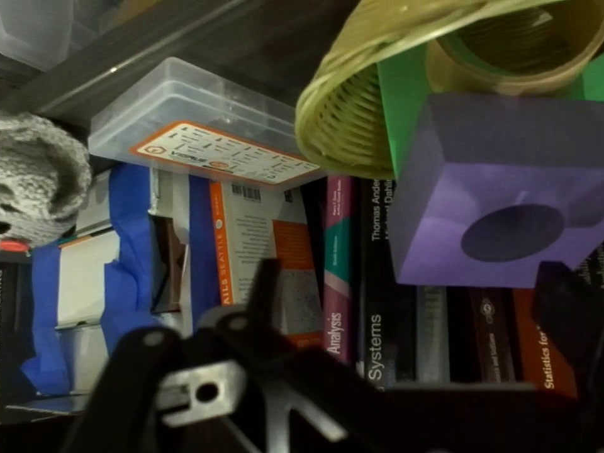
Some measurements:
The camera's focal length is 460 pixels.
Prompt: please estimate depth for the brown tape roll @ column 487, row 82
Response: The brown tape roll @ column 487, row 82 has a depth from the camera of 16.3cm.

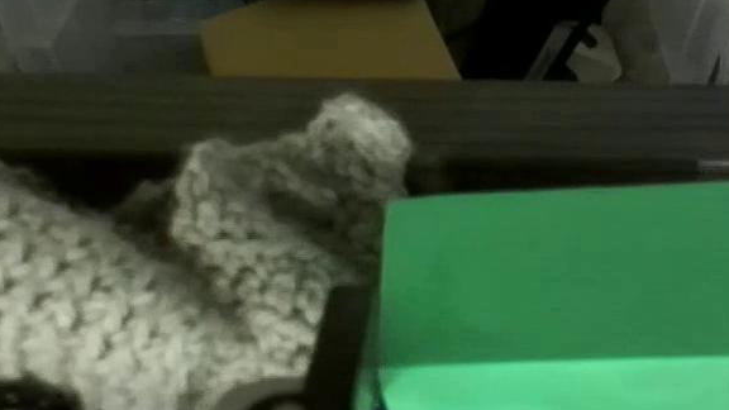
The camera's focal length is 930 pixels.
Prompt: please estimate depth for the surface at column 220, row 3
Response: The surface at column 220, row 3 has a depth from the camera of 45.3cm.

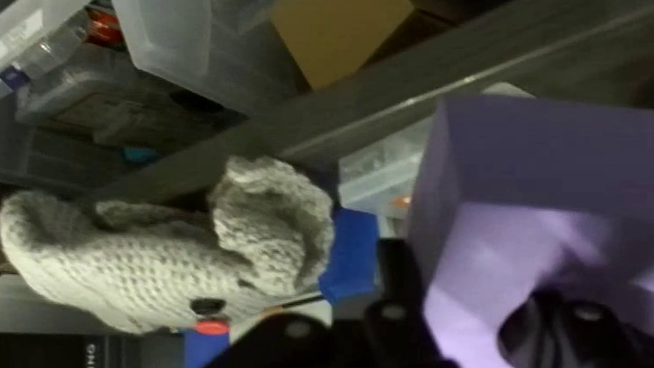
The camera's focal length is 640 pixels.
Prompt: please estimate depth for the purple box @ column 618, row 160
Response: The purple box @ column 618, row 160 has a depth from the camera of 13.1cm.

